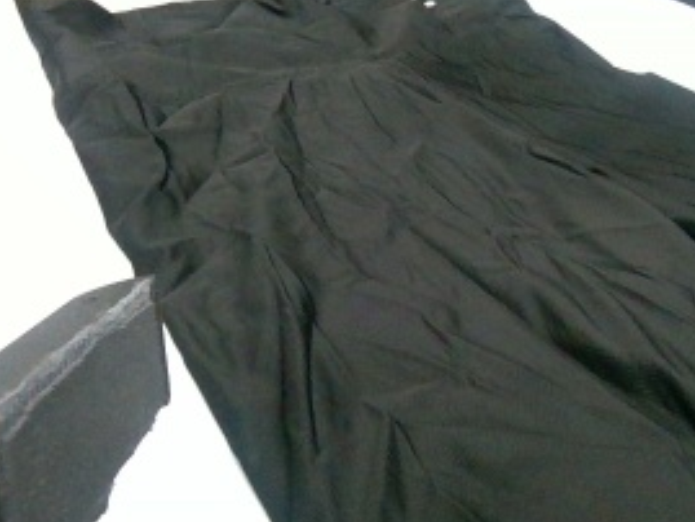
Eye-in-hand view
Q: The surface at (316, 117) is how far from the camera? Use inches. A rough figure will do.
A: ~11 in.
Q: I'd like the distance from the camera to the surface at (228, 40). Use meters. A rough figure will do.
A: ~0.33 m.
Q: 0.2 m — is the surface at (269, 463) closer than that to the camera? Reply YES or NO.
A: YES.
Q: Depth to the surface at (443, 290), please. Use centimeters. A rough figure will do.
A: ~21 cm.
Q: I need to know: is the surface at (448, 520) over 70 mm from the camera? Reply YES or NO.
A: YES.
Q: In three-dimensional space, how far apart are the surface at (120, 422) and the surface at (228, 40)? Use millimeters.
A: ~294 mm.
